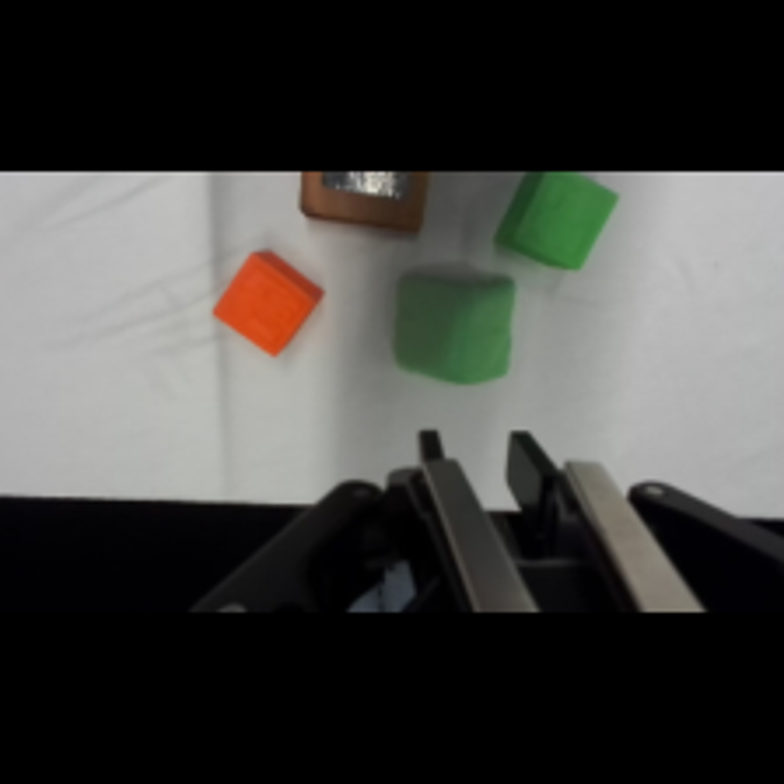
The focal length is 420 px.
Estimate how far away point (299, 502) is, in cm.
41.6
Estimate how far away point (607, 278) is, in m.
0.360
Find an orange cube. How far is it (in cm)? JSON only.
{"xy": [267, 302], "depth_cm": 30.8}
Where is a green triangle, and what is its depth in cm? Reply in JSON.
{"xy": [456, 323], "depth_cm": 32.5}
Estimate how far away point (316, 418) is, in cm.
38.9
